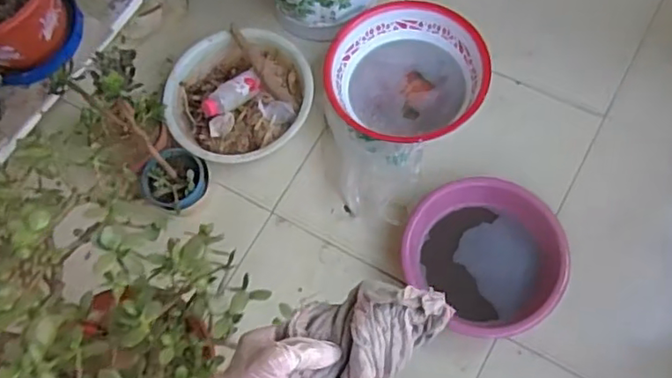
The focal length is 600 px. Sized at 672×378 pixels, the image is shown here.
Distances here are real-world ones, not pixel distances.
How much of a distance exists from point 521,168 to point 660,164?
31.1cm

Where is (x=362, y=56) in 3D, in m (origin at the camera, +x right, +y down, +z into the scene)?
(0.068, -0.335, 1.533)

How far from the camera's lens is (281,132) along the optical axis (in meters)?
1.448

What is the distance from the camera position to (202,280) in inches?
30.86

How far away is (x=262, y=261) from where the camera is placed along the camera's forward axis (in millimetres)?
1418

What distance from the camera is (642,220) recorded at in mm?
1370

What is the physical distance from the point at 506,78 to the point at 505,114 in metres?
0.091

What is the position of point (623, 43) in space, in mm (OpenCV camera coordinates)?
(700, -353, 1468)

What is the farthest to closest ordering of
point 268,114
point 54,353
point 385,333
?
point 268,114 > point 54,353 > point 385,333

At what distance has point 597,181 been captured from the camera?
4.678 feet

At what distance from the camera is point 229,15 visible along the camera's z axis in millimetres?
1777

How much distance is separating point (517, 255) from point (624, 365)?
31.5 cm

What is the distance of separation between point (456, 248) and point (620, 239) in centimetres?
37.8

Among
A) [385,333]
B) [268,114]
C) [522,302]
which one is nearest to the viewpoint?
[385,333]

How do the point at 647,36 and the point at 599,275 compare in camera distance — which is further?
the point at 647,36

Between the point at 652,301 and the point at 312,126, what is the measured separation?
0.868m

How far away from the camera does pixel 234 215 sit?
145.0 centimetres

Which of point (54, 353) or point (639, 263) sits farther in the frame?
point (639, 263)

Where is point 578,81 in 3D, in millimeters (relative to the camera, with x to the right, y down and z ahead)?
(586, -259, 1455)

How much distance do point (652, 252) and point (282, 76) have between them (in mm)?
955

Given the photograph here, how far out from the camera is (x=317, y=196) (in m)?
1.447

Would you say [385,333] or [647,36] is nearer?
[385,333]

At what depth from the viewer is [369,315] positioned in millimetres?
437
